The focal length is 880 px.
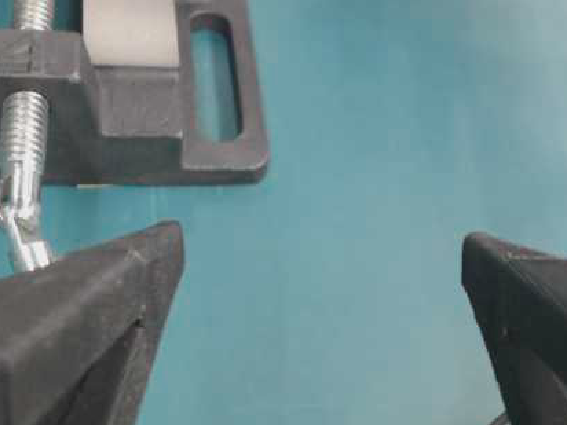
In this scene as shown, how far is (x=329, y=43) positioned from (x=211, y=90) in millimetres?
64

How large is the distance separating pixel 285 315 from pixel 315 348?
1.6cm

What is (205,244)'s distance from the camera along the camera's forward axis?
0.318 meters

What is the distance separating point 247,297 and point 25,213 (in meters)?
0.086

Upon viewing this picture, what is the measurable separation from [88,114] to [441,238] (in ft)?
0.461

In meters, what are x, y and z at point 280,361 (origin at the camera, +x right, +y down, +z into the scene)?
(-0.001, 0.050, 0.296)

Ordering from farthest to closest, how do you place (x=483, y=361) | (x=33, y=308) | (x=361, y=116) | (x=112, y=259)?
(x=361, y=116) > (x=483, y=361) > (x=112, y=259) > (x=33, y=308)

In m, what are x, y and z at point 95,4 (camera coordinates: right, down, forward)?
(-0.071, -0.079, 0.332)

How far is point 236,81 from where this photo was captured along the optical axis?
360 mm

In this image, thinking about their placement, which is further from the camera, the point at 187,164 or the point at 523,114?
the point at 523,114

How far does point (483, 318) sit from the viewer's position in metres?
0.153

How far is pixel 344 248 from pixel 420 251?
3.0 centimetres

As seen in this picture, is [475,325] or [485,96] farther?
[485,96]

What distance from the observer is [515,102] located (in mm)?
390

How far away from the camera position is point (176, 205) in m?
0.325

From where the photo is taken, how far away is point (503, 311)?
0.466 ft

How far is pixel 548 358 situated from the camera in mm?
122

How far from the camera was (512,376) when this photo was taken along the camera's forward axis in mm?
139

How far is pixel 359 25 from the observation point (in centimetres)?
40.2

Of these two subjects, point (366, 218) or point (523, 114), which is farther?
point (523, 114)

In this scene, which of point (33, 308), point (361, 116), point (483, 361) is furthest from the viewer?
point (361, 116)

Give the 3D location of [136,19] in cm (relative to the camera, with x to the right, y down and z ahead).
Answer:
(-5.6, -7.3, 33.2)
